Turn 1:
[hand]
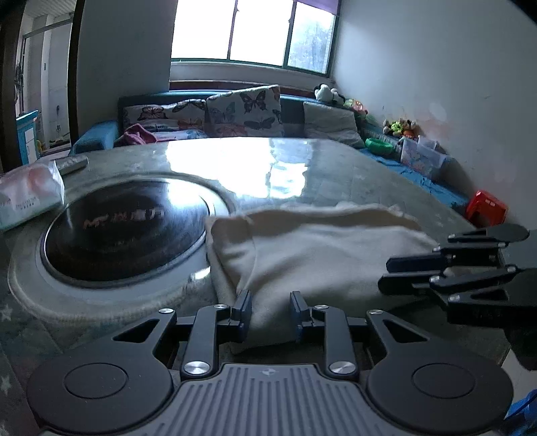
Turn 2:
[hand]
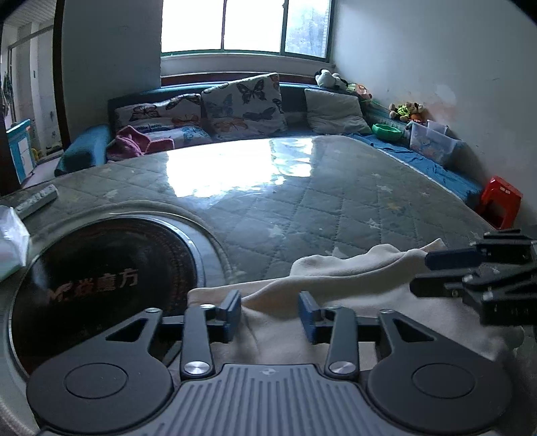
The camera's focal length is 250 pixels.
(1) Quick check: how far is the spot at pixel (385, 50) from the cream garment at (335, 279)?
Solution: 270.6 centimeters
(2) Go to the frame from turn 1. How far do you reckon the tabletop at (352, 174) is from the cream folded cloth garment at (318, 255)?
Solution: 33.1 centimeters
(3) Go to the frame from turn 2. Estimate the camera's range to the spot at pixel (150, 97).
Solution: 137.5 centimeters
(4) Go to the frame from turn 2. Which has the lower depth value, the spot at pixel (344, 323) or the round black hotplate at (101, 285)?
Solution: The spot at pixel (344, 323)
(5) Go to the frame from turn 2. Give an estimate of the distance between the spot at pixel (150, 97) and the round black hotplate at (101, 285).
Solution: 167.8 centimeters
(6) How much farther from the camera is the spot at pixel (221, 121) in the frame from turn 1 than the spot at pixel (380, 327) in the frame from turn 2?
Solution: 158.9 centimeters
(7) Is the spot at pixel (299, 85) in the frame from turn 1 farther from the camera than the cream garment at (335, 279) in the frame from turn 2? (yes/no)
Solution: Yes
